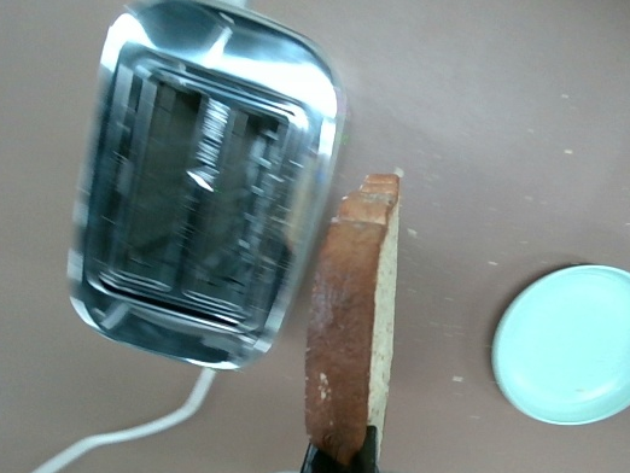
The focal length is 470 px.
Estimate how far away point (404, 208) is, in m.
0.506
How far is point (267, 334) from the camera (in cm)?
35.0
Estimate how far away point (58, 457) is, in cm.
57.6
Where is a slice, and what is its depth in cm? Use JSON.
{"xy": [356, 317], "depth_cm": 12.9}
